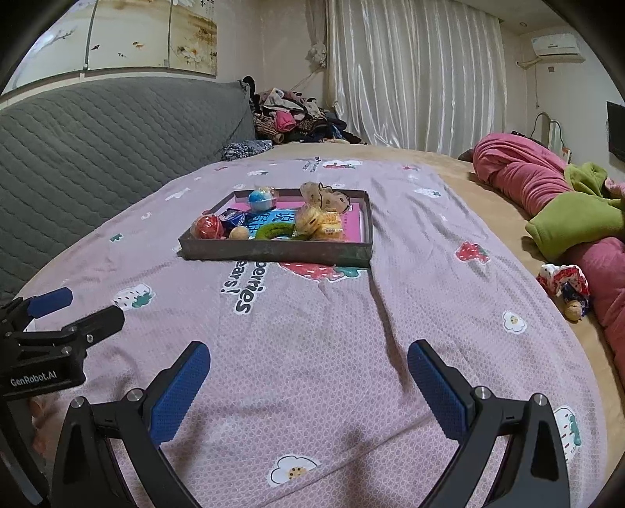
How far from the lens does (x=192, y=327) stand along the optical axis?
22.5 cm

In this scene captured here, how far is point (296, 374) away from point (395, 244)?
0.255 metres

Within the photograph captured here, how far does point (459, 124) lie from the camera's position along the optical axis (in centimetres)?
194.5

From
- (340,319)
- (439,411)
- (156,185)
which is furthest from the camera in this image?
(156,185)

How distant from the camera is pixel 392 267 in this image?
0.977 feet

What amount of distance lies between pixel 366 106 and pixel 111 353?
2696 millimetres

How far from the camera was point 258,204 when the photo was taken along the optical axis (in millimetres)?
455

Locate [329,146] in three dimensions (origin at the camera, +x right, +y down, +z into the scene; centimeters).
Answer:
(12.0, -79.3, 135.4)

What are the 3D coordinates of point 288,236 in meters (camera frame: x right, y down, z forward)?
(-0.036, -0.061, 0.390)

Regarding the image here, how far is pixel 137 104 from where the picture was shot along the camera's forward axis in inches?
23.36

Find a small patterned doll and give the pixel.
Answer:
(565, 287)

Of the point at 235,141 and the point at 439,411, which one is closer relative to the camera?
the point at 439,411

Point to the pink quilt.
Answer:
[520, 176]

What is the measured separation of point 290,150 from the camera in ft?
4.216

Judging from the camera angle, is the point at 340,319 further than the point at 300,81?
No

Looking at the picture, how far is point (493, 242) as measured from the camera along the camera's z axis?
350 millimetres

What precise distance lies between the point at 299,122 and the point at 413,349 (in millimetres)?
2020

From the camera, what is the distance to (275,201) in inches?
18.75

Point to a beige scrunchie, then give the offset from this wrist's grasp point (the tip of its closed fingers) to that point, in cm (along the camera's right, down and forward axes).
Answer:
(324,197), offset (2.4, -17.0, 28.0)

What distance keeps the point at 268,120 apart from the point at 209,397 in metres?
1.979
